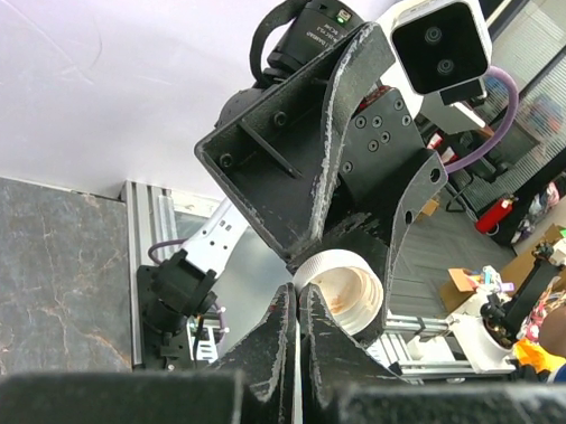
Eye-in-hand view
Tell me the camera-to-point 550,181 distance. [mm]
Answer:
3797
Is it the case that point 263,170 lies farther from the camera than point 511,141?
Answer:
no
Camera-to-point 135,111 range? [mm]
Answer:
759
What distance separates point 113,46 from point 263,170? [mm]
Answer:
597
